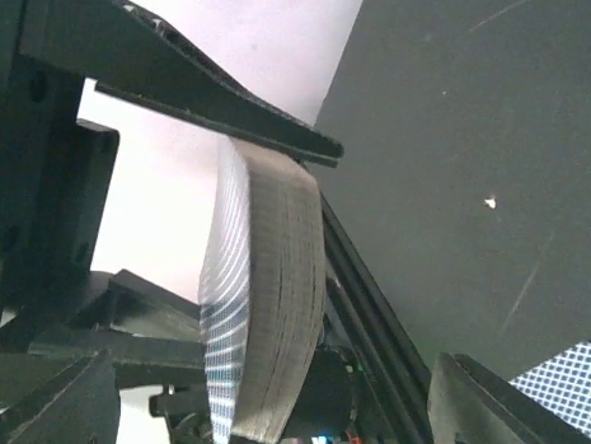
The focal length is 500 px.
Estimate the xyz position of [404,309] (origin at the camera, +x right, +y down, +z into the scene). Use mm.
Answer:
(76, 61, 354)

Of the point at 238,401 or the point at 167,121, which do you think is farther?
the point at 167,121

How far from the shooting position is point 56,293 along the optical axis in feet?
0.466

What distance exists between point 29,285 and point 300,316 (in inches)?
3.21

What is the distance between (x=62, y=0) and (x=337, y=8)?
19.16 inches

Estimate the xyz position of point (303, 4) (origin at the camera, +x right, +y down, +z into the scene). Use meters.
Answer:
(0.008, -0.232, 0.523)

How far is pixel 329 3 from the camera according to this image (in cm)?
53.0

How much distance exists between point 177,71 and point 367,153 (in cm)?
32.6

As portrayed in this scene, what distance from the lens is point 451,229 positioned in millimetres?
320

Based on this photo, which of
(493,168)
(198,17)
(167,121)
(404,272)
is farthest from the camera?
(167,121)

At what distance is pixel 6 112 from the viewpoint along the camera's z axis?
0.338 ft

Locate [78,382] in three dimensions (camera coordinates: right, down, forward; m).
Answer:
(-0.034, 0.025, 0.076)

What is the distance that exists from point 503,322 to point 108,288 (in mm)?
213

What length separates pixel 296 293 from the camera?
9.9cm

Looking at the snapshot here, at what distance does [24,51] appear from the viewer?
0.324 feet

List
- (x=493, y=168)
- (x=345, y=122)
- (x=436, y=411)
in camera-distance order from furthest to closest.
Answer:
1. (x=345, y=122)
2. (x=493, y=168)
3. (x=436, y=411)

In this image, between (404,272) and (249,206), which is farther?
(404,272)

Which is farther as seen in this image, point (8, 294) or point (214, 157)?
point (214, 157)

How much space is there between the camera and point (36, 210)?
0.125 m

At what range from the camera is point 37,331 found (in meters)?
0.127

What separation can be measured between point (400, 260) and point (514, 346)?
11.0 cm

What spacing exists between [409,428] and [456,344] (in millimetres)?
68

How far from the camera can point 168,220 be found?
2.104 feet
